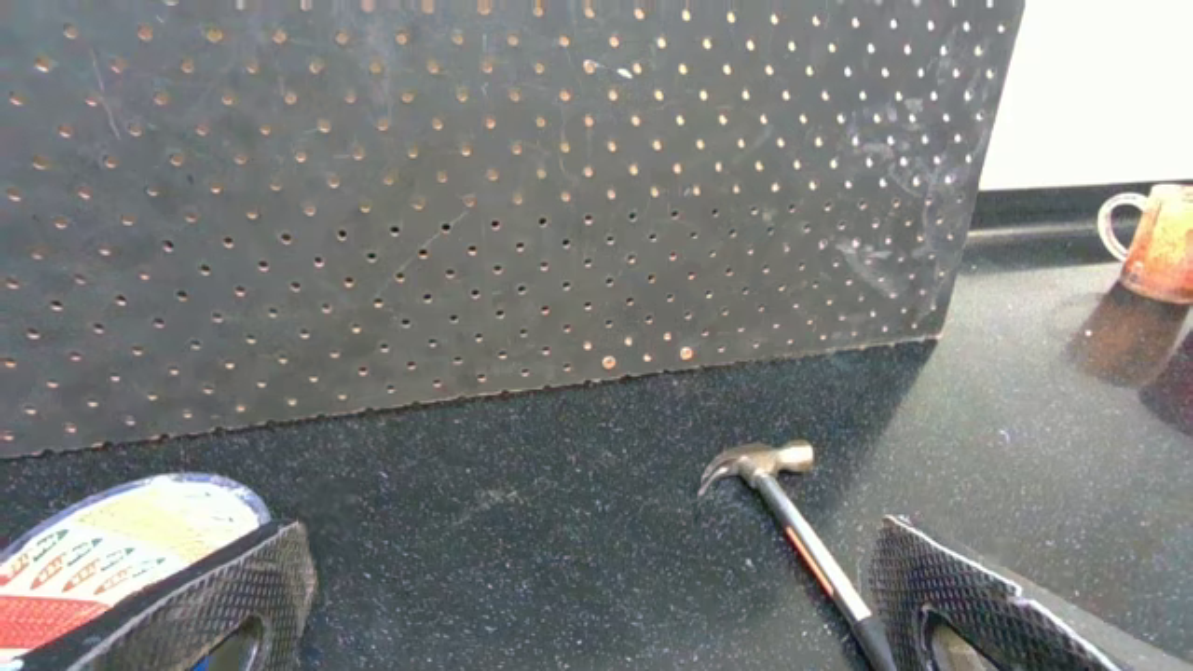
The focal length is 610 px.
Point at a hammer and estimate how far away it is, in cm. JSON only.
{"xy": [793, 513], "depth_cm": 28.3}
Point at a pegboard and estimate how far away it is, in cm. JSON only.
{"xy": [466, 205], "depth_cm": 31.1}
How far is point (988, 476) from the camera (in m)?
0.32
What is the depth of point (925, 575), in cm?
8.4
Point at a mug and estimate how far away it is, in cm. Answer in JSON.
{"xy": [1162, 243], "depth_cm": 49.7}
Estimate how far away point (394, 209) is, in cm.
30.2
